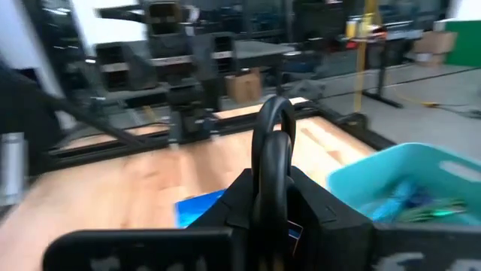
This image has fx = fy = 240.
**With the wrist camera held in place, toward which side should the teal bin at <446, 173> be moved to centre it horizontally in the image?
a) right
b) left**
b) left

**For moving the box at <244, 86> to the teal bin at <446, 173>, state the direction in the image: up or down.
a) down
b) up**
a) down

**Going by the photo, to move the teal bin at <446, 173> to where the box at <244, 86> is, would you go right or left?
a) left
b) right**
a) left

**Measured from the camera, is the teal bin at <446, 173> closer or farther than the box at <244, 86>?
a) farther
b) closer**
b) closer

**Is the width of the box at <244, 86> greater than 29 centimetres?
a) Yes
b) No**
a) Yes

